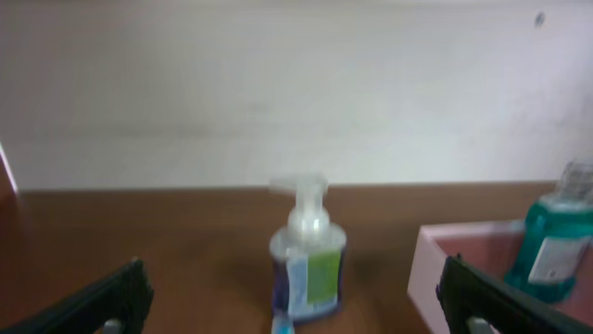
How far must the jaws travel forward to reach the level of the teal bottle, in centimeters?
17.9 cm
How far do I shift left or right to line up with the teal bottle, in centimeters?
26.8 cm right
